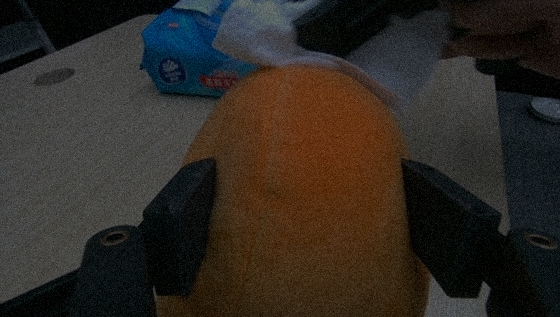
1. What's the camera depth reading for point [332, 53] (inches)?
About 4.3 inches
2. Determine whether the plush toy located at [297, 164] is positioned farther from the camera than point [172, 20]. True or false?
False
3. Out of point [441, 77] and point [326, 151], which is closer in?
Point [326, 151]
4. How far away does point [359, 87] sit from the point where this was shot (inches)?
About 3.8 inches
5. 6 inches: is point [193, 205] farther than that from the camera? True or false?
False
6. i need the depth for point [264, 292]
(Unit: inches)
About 2.4 inches
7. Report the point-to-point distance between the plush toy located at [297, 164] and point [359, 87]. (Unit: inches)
About 1.6 inches
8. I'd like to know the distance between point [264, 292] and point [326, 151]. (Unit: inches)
About 1.5 inches
